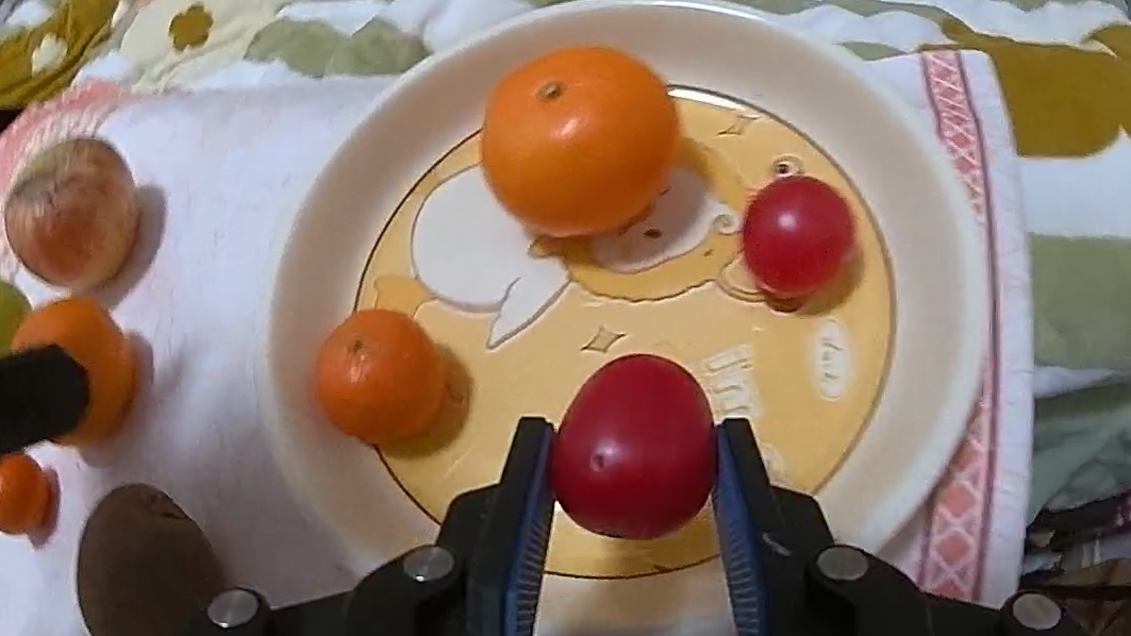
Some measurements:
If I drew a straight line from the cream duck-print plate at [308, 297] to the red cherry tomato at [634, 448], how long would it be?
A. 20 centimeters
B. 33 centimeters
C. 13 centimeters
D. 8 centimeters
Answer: C
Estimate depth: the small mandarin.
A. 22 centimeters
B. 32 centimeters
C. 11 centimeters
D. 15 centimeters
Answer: D
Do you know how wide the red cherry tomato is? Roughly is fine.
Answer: 3 centimeters
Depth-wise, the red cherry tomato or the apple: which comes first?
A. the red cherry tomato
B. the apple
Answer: A
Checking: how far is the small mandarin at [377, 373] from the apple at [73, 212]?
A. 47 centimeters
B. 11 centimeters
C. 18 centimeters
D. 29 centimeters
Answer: C
